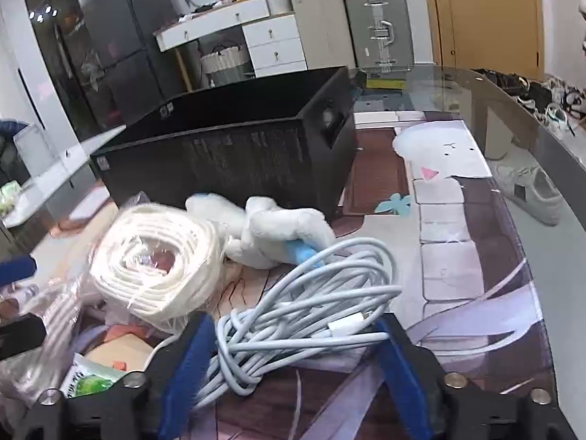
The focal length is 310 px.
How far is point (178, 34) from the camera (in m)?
1.671
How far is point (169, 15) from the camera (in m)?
1.807
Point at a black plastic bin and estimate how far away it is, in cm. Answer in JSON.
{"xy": [278, 136], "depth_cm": 14.4}
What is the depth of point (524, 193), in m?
0.179
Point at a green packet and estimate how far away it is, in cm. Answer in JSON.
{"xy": [86, 377], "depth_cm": 12.6}
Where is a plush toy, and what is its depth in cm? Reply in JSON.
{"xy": [267, 235], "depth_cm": 14.4}
